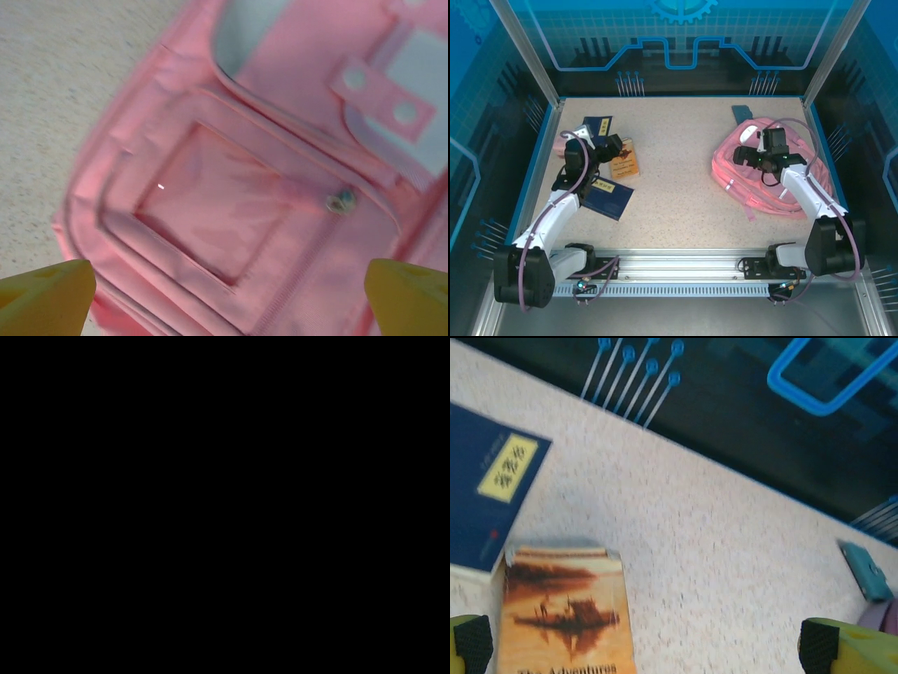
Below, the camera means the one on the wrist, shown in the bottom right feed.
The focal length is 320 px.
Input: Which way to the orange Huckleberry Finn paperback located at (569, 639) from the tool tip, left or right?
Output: left
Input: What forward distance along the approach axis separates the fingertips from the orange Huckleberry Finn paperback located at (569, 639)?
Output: around 11.3 cm
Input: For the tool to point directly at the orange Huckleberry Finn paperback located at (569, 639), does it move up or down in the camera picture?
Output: down
